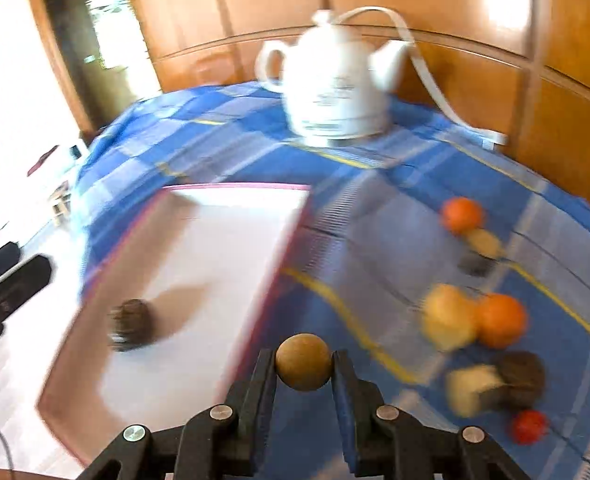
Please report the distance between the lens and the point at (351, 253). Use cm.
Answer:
Roughly 23.1 centimeters.
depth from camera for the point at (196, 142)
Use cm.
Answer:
Depth: 46.0 centimeters.
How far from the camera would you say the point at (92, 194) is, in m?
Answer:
I'd say 0.475 meters.
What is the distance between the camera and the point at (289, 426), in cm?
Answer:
About 14.9 centimeters.
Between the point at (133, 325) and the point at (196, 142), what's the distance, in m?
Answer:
Roughly 0.351 meters.
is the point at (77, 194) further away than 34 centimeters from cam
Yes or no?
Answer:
Yes.
